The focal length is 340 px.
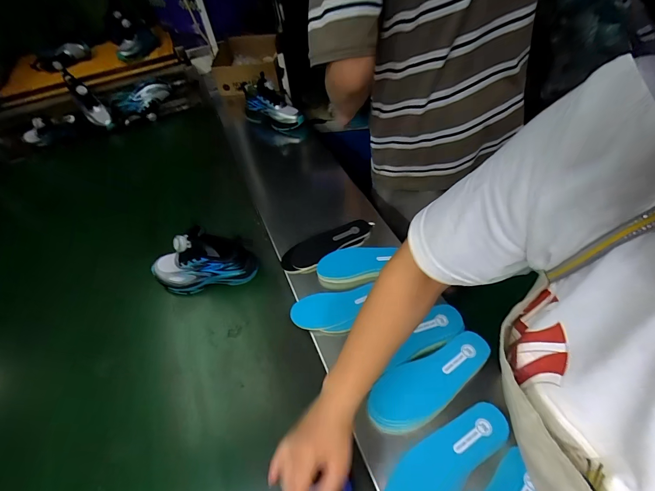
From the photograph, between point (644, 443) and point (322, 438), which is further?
point (322, 438)

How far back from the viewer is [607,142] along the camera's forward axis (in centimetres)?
16.9

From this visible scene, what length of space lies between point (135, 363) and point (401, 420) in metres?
0.45

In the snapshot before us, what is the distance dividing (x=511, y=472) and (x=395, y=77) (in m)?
0.68

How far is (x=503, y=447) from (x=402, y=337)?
21.3cm

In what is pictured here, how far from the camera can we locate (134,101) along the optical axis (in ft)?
3.57

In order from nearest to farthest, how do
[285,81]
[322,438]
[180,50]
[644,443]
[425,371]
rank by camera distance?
1. [644,443]
2. [322,438]
3. [425,371]
4. [285,81]
5. [180,50]

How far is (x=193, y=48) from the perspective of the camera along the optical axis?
1189mm

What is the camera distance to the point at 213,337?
24.02 inches

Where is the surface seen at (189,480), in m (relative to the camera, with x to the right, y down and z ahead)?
(-0.198, 0.338, 0.485)

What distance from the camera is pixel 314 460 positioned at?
0.35 m

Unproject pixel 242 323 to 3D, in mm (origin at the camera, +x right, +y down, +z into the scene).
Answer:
(-158, 143, 623)

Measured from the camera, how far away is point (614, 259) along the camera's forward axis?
0.18 m

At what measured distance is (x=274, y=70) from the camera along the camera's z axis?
3.437 feet

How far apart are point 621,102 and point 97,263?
57.87 inches

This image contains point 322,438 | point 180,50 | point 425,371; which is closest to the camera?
point 322,438

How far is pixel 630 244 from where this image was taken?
0.566 ft

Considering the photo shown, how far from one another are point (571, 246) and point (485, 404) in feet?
1.11

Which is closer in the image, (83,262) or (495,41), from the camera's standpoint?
(495,41)

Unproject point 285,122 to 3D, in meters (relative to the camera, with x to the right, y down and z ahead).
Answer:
(-0.120, -0.353, 0.966)

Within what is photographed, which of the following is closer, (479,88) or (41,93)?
(479,88)

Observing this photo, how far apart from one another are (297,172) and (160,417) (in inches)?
40.13

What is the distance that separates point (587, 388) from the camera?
0.20m
